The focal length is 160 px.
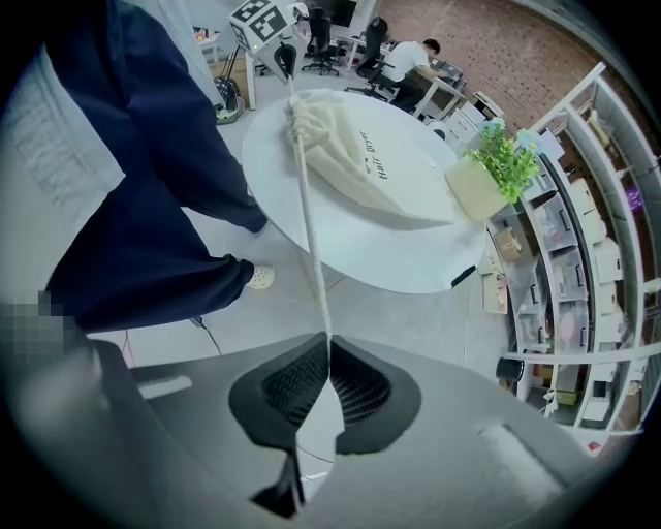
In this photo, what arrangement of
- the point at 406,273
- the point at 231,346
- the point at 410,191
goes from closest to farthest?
the point at 406,273
the point at 410,191
the point at 231,346

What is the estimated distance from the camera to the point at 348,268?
155 mm

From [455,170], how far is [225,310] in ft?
3.19

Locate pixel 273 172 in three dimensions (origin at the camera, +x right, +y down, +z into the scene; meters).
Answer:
(-0.069, -0.105, 0.171)

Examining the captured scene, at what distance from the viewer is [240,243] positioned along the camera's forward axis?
775 millimetres

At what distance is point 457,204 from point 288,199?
10.81 inches

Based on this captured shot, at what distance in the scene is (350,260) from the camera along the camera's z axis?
0.16 m

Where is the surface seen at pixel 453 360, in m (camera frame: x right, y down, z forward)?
(0.900, 0.744, 0.833)

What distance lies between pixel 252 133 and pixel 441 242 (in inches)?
12.66

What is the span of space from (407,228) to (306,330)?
2.325 feet

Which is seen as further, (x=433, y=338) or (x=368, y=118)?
(x=433, y=338)

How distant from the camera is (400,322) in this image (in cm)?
83.4

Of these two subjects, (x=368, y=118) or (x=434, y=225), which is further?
(x=368, y=118)

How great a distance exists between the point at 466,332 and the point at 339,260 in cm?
141.9

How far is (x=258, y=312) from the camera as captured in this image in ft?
2.32

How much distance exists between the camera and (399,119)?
29.3cm

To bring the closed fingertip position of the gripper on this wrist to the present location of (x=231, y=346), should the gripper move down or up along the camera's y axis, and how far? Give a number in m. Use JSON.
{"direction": "down", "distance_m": 0.385}

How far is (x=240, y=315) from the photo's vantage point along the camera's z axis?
68.3cm

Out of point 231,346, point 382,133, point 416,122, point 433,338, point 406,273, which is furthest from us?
point 433,338

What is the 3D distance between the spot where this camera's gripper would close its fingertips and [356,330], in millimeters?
762

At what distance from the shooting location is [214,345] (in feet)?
2.06

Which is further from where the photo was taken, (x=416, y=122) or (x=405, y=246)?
(x=416, y=122)

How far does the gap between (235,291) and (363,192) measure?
1.956ft

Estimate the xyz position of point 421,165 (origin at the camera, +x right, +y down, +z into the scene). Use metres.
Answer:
(0.162, -0.162, 0.228)

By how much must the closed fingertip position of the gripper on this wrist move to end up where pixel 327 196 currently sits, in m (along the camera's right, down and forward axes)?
(0.005, -0.124, 0.068)

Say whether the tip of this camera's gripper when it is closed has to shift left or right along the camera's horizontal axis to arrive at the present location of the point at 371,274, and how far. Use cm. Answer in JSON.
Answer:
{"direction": "right", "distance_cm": 5.0}

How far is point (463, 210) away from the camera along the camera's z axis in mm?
221
